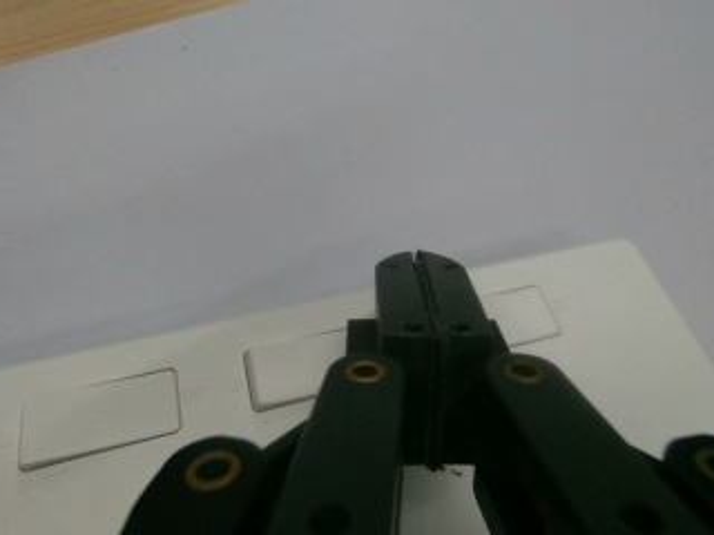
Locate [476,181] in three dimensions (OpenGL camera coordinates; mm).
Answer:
(42, 30, -171)

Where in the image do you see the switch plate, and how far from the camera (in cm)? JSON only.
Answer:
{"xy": [228, 413], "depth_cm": 10.0}

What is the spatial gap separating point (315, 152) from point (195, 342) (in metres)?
0.089

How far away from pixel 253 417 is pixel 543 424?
61 millimetres

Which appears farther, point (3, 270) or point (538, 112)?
point (538, 112)

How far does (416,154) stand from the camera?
6.90 inches

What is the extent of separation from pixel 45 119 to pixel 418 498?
17.5cm

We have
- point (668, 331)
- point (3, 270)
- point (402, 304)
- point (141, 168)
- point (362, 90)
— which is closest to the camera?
point (402, 304)

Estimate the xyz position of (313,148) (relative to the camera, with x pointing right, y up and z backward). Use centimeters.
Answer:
(-1.5, 4.3, -17.3)

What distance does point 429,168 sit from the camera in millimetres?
172

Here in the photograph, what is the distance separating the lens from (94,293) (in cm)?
13.9

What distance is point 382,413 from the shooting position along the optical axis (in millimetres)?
63

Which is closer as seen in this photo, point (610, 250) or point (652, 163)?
point (610, 250)

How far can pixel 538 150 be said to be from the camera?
7.14 inches

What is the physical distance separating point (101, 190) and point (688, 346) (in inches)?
6.86

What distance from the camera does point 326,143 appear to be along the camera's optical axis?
0.175m

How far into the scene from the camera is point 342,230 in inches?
6.14

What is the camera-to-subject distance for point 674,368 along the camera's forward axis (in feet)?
0.371
